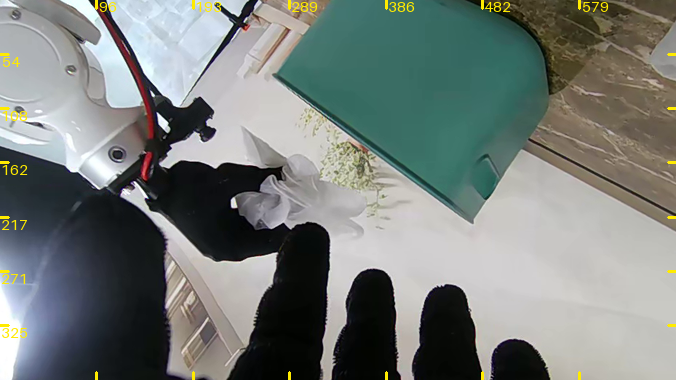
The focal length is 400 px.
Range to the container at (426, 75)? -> 332 millimetres
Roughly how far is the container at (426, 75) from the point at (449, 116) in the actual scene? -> 43 millimetres
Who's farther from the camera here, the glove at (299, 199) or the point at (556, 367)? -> the point at (556, 367)
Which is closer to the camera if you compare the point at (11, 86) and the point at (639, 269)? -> the point at (11, 86)
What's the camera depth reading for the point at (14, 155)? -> 3192 millimetres
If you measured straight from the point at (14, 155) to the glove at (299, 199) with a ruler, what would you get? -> 3825 millimetres
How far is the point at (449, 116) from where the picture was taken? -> 316 millimetres
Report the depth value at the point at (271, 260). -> 868 millimetres
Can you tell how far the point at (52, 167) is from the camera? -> 3290 millimetres
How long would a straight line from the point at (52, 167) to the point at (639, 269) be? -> 3931 millimetres
